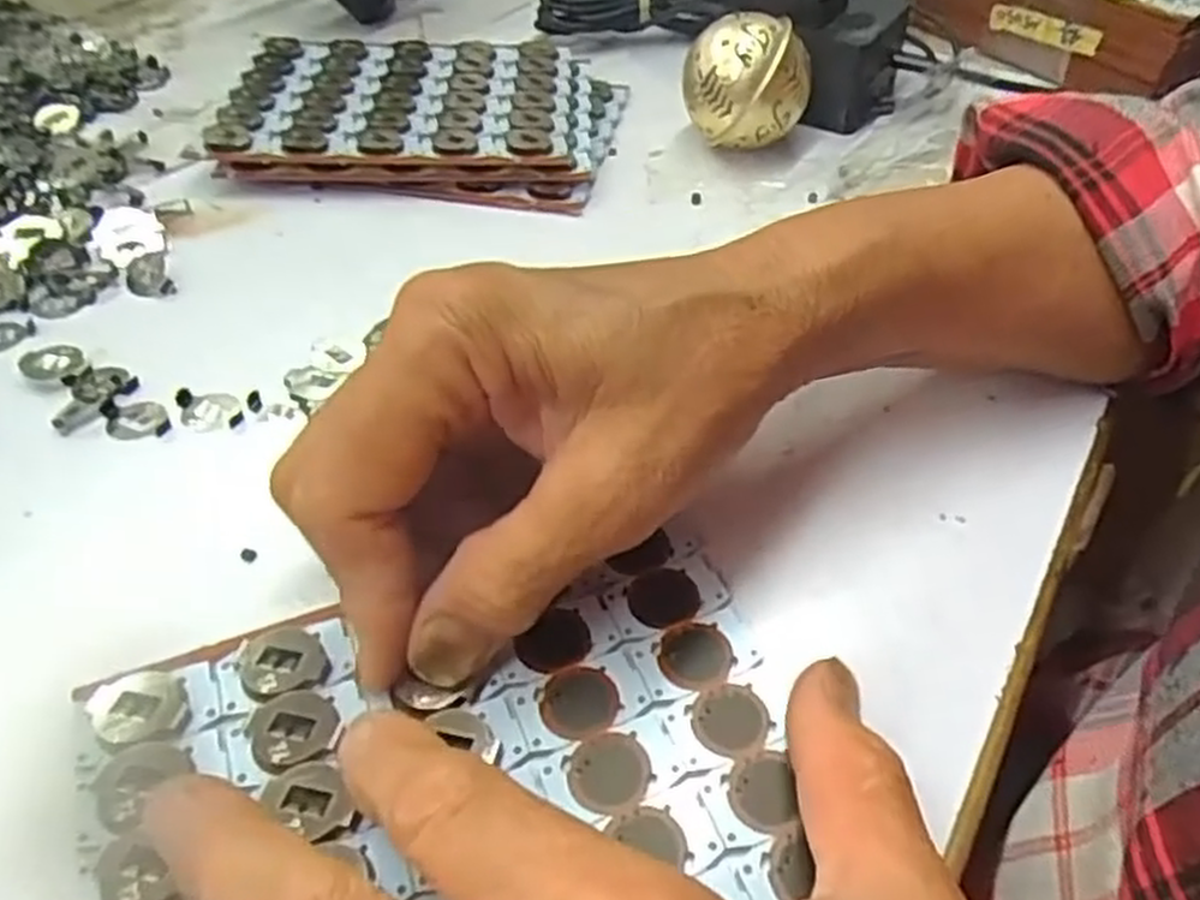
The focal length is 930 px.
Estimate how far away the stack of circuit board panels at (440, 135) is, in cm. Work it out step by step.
Endpoints: (227, 93), (616, 133)
Physical size ≈ 17.3 cm
Size in pixels = √((616 - 227)² + (133 - 93)²) = 391 px
Depth = focal length · physical size / size in pixels = 930 · 17.3 / 391 = 41.1 cm
